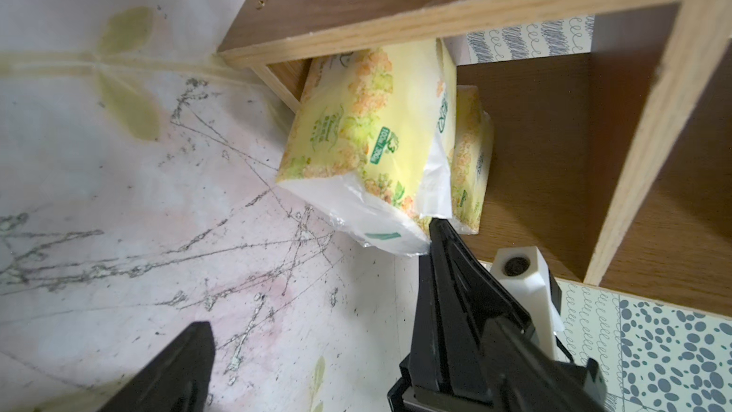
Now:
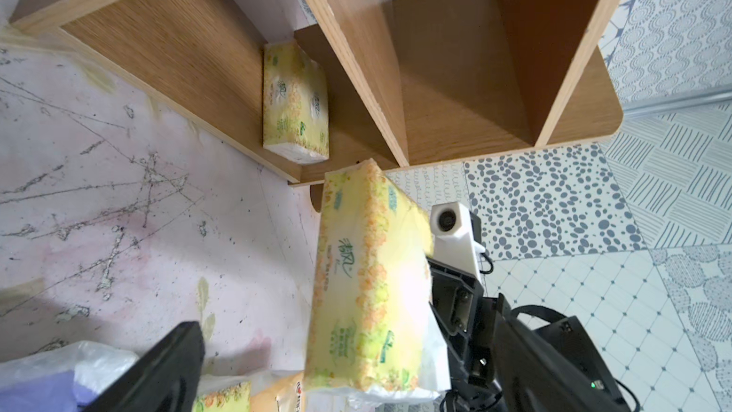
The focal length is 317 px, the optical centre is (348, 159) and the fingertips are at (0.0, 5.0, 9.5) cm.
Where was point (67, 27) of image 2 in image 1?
[273, 65]
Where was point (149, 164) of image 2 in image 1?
[303, 219]
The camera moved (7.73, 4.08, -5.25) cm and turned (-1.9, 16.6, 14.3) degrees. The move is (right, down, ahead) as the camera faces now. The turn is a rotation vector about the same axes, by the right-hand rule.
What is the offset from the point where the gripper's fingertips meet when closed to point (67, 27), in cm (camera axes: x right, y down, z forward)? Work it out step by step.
Match in image 1: (273, 65)
Lens distortion: small
Corrected for the turn = (273, 65) rotated by (1.9, -16.6, -14.3) degrees = (138, 77)
Disparity in x = 138 - 67 = 71 px
Pixels from centre = 138 - 348 = -210 px
Depth = (focal length * move right - pixels from centre * move ahead) / disparity = (317 * 7.73 - (-210) * (-5.25)) / 71 = (2450.41 - 1102.5) / 71 = 1347.91 / 71 = 19.0 cm
Right of the camera ~ -16.9 cm
Down from the camera ~ -7.4 cm
From the fingertips = (right, down, depth) - fingertips = (-16.9, -7.4, 19.0) - (0.0, 5.0, 9.5) = (-16.9, -12.4, 9.5) cm
Between the fingers? no
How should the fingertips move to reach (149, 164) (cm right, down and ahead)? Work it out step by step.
Match in image 1: (303, 219)
Lens distortion: small
Corrected for the turn = (303, 219) rotated by (1.9, -16.6, -14.3) degrees = (221, 235)
Disparity in x = 221 - 149 = 72 px
Pixels from centre = 221 - 348 = -127 px
Depth = (focal length * move right - pixels from centre * move ahead) / disparity = (317 * 7.73 - (-127) * (-5.25)) / 72 = (2450.41 - 666.75) / 72 = 1783.66 / 72 = 24.8 cm
Right of the camera = (x - centre x) * depth / focal length = (149 - 348) * 24.8 / 317 = -15.6 cm
Down from the camera = (y - centre y) * depth / focal length = (164 - 159) * 24.8 / 317 = 0.4 cm
From the fingertips = (right, down, depth) - fingertips = (-15.6, 0.4, 24.8) - (0.0, 5.0, 9.5) = (-15.6, -4.6, 15.3) cm
Between the fingers? no
